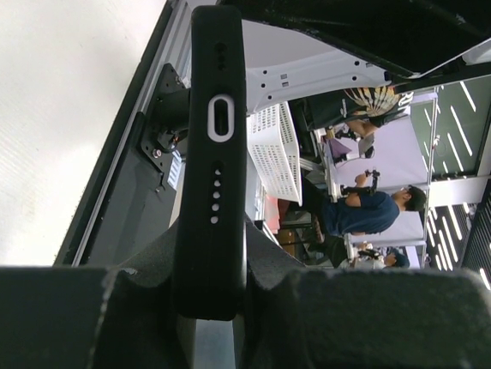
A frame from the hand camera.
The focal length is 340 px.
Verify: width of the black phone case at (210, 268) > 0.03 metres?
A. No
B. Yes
A
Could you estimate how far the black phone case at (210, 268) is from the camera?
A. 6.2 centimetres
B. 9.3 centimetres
A
